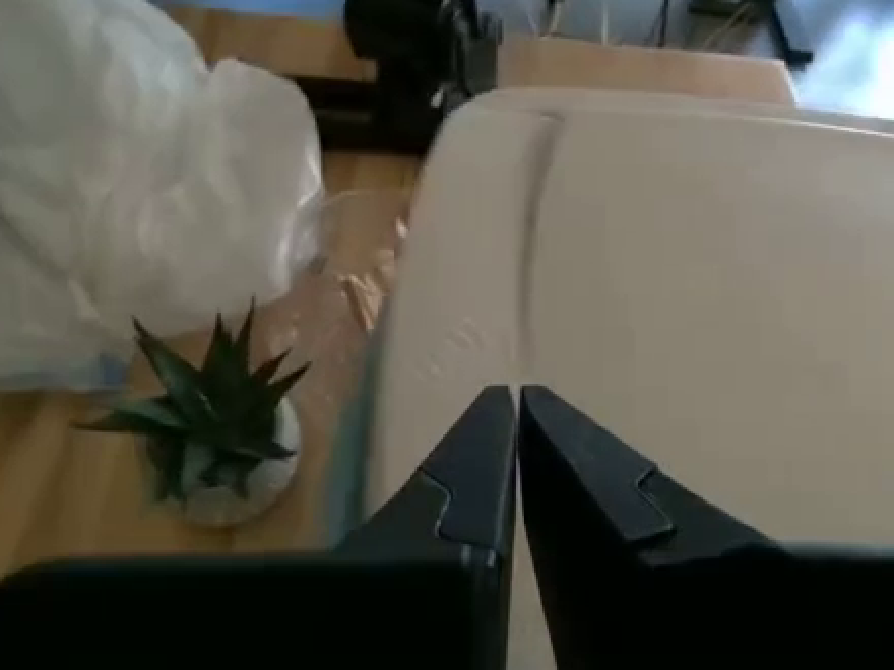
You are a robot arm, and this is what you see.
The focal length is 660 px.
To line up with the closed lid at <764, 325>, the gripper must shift right.
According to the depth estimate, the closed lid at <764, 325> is 16.9 cm from the camera.
